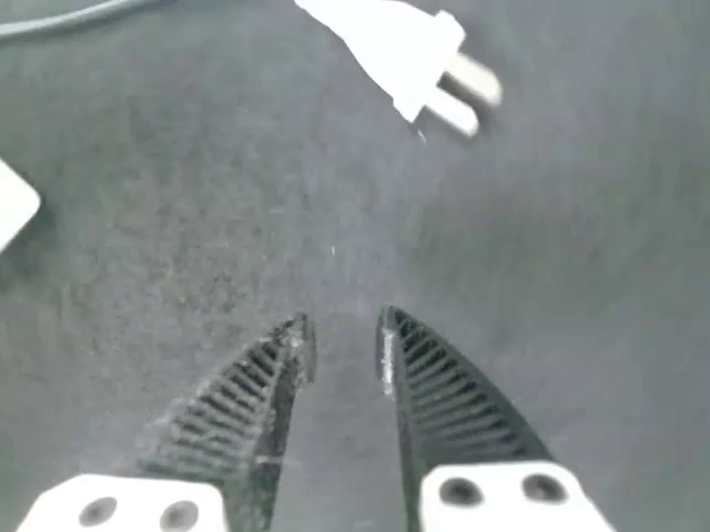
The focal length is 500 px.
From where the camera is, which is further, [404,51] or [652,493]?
[652,493]

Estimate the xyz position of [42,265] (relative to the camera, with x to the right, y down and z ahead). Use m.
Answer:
(-0.102, 0.000, 0.159)

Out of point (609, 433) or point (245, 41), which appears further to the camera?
point (609, 433)

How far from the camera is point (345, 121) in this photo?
5.57 inches

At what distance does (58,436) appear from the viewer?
184 millimetres

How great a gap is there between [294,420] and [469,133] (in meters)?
0.115

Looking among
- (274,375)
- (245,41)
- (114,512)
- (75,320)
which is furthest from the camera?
(75,320)

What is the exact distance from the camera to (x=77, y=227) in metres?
0.154

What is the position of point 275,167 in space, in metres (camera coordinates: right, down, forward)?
(-0.026, -0.029, 0.147)

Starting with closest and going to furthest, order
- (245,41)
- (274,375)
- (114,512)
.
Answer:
(114,512)
(274,375)
(245,41)

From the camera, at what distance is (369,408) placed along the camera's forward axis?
0.587ft

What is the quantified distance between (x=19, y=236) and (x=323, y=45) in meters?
0.110

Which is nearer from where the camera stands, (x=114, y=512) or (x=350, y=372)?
(x=114, y=512)

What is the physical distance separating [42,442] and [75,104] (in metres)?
0.125

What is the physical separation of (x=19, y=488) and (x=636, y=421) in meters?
0.235

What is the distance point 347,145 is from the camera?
0.473 feet

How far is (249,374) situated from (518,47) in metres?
0.108

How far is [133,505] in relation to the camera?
7.2 cm

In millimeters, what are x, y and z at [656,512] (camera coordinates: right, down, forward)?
(115, 97, 197)

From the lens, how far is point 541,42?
13.4cm

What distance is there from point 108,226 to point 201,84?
2.08 inches

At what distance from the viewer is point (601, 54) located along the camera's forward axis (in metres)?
0.135

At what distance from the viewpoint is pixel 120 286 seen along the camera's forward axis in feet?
0.529
